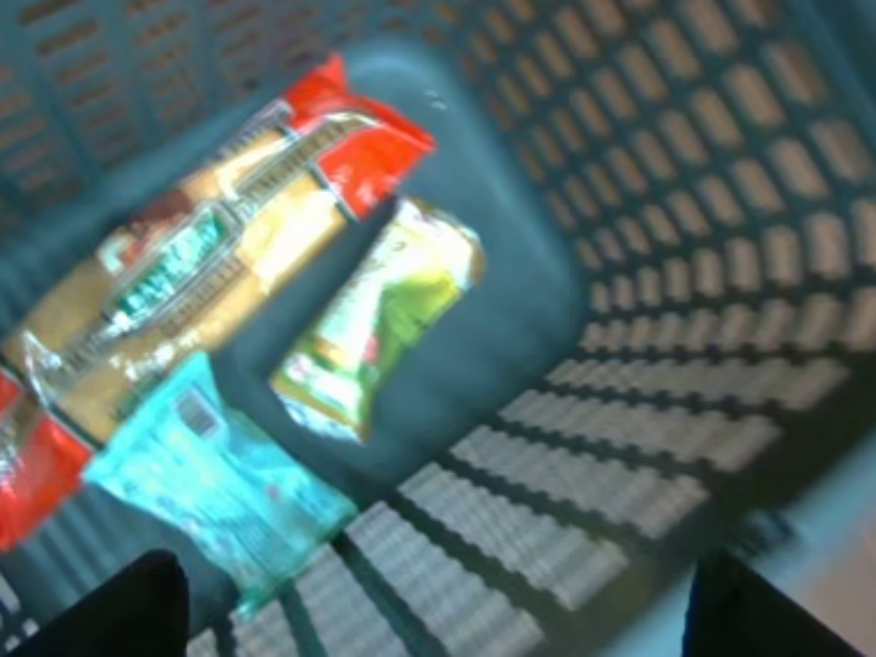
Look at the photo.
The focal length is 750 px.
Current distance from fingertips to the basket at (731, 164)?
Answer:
28.8 centimetres.
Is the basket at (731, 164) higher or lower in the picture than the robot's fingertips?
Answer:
Higher.
